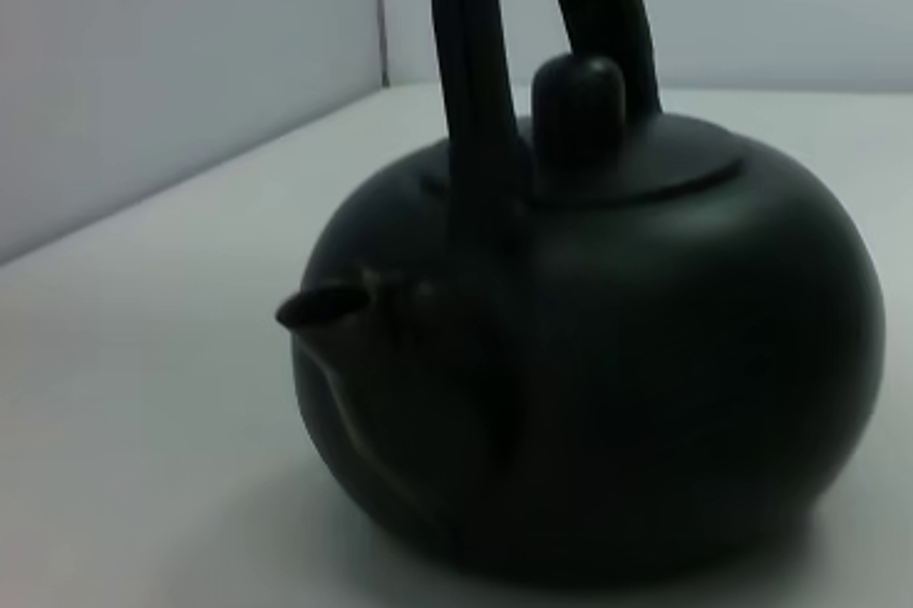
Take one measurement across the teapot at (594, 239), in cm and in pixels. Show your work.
Real size ≈ 11.6 cm
Edge pixels: (396, 162), (882, 351)
Size in the image = √((882 - 396)² + (351 - 162)²) = 521 px
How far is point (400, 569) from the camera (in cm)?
34.6
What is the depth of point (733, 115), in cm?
72.1
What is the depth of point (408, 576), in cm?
34.3
